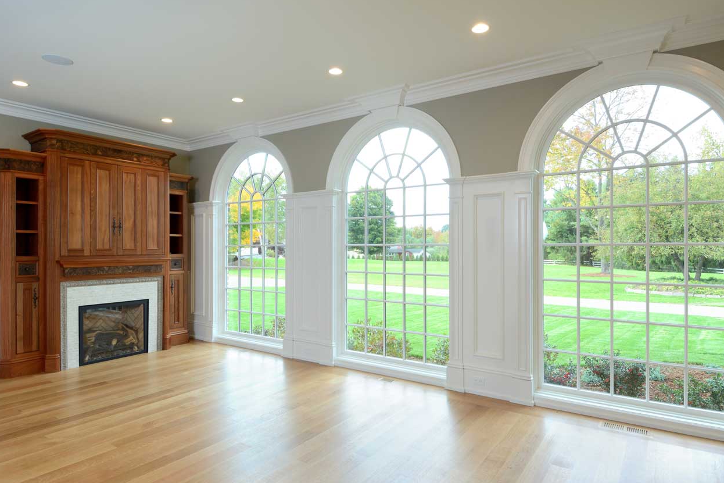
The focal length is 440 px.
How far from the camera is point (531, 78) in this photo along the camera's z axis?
3838 millimetres

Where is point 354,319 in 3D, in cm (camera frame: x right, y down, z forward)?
(-8, 92, 511)

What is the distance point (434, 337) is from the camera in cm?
452

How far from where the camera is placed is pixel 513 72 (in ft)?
12.7

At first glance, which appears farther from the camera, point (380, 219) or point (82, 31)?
point (380, 219)

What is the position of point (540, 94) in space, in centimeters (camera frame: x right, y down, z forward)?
(156, -128, 380)

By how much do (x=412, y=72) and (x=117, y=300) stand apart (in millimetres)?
4445

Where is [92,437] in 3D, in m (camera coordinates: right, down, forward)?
(-1.94, 1.41, 3.19)

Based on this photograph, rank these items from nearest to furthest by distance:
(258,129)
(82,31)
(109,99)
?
(82,31) → (109,99) → (258,129)

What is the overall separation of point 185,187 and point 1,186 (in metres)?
2.19

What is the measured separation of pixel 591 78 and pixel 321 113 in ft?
9.40

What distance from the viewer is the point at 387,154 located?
4.87 meters

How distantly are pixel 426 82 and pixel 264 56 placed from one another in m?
1.54

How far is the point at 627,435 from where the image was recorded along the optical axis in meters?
3.13

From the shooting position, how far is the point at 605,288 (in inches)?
142

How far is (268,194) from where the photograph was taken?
596cm

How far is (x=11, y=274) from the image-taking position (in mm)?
4753

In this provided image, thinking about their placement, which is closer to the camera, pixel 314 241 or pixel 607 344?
pixel 607 344

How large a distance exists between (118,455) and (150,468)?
13.2 inches

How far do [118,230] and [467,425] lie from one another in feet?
15.1

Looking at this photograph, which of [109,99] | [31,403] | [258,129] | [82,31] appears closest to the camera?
[82,31]

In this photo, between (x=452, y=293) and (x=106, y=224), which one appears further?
(x=106, y=224)

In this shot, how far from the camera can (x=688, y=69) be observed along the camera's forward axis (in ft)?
10.5
